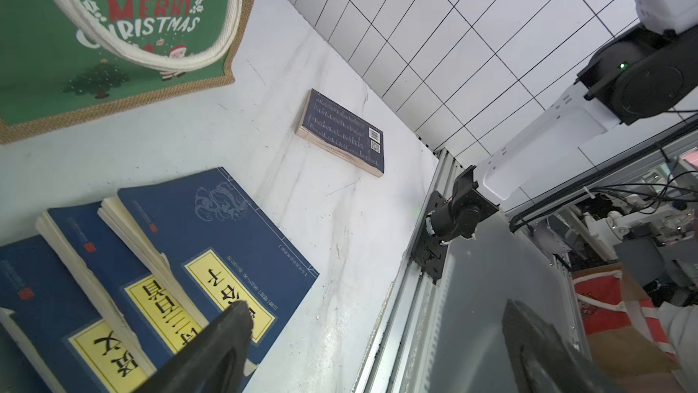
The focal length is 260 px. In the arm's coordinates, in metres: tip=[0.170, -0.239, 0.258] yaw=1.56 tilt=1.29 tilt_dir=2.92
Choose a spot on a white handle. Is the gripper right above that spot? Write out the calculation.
White handle: pixel (82, 17)
Going straight down, the gripper lands at: (220, 381)
Offset right in the image: about -0.181 m
Offset up in the image: about 0.157 m
Image right, in the arm's axes = (cos(yaw), sin(yaw)) = (cos(1.56), sin(1.56)) = (0.011, 1.000)
Image up, in the arm's axes = (-sin(yaw), cos(yaw)) = (-1.000, 0.011)
Move = offset right * image right + offset up * image up = -0.181 * (0.011, 1.000) + 0.157 * (-1.000, 0.011) = (-0.159, -0.179) m
Target = tip + move = (0.170, -0.239) + (-0.159, -0.179) = (0.011, -0.418) m
Length of the move = sqrt((-0.159)^2 + (-0.179)^2) = 0.239 m
Lined up (within 0.02 m)? 0.239 >= 0.02, so no
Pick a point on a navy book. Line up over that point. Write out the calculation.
Navy book: pixel (233, 259)
Going straight down, the gripper lands at: (220, 381)
Offset right in the image: about -0.029 m (as if seen from straight overhead; perspective puts the point's pixel right of the landing spot)
Offset up in the image: about 0.089 m
Image right, in the arm's axes = (cos(yaw), sin(yaw)) = (cos(1.56), sin(1.56)) = (0.011, 1.000)
Image up, in the arm's axes = (-sin(yaw), cos(yaw)) = (-1.000, 0.011)
Move = offset right * image right + offset up * image up = -0.029 * (0.011, 1.000) + 0.089 * (-1.000, 0.011) = (-0.089, -0.028) m
Target = tip + move = (0.170, -0.239) + (-0.089, -0.028) = (0.081, -0.267) m
Length of the move = sqrt((-0.089)^2 + (-0.028)^2) = 0.093 m
Already lined up (within 0.02 m)? 0.093 >= 0.02, so no
